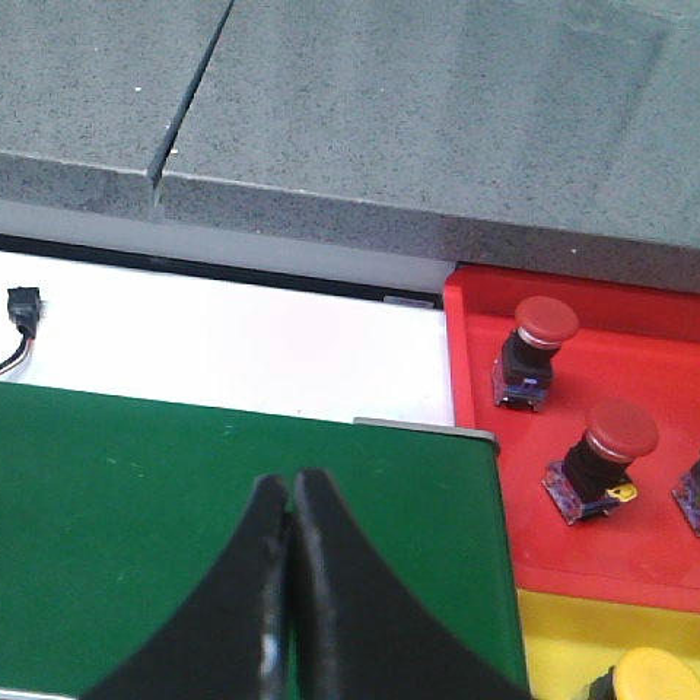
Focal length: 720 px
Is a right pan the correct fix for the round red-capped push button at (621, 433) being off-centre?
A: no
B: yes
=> B
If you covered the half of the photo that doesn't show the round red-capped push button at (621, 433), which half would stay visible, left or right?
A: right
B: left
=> A
